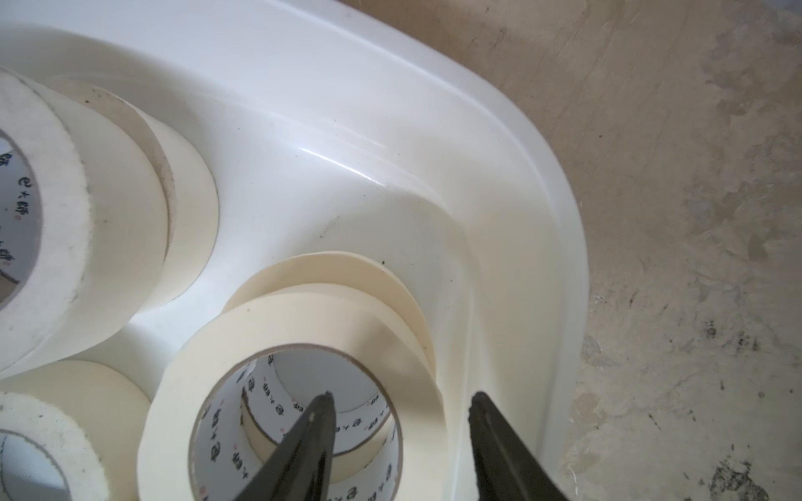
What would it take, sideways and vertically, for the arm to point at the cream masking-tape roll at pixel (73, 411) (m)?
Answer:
0.16 m left, 0.04 m down
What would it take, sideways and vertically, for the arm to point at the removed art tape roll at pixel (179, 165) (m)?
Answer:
0.12 m left, 0.06 m up
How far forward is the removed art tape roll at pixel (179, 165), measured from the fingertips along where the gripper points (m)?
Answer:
0.09 m
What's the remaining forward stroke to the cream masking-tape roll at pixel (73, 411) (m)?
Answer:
0.03 m
